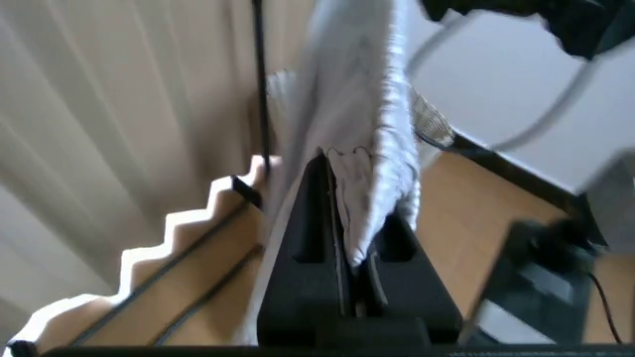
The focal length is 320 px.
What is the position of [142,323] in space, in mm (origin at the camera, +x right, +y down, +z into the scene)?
(-501, 423, 930)

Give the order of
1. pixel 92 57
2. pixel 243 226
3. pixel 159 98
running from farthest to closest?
pixel 243 226 > pixel 159 98 > pixel 92 57

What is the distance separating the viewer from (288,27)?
34.07 inches

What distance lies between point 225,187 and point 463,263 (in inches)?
34.06

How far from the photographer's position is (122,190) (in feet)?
2.444

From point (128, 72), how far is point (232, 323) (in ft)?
2.383

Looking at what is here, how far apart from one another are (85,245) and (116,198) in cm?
13.0

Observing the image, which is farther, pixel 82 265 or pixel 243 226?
pixel 243 226

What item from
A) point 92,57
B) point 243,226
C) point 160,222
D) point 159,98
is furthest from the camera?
point 243,226

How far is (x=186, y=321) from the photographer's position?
94.2 centimetres

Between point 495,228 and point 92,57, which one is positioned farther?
point 495,228

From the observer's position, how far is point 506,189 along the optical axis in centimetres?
140.4

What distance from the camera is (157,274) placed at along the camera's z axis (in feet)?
3.247

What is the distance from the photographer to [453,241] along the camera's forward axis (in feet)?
3.859

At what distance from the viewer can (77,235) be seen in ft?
2.330

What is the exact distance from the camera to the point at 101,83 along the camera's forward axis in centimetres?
57.1

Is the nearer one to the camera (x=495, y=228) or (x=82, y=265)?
(x=82, y=265)

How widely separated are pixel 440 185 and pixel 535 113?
457mm

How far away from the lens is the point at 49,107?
0.534m

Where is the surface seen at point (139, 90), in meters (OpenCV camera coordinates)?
(-0.353, -0.180, 0.646)

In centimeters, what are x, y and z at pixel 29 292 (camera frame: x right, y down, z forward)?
(-63.1, 25.1, 70.5)

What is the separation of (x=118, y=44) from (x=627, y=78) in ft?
4.654

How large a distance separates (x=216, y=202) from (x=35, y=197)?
538 mm
